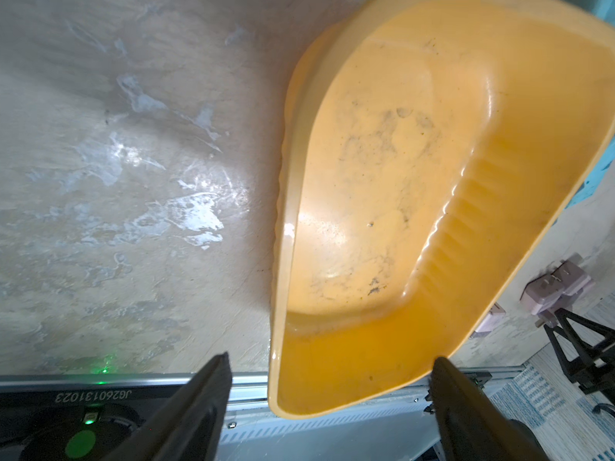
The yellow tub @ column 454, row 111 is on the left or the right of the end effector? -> right
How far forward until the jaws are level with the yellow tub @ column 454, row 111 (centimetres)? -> 11.1 cm
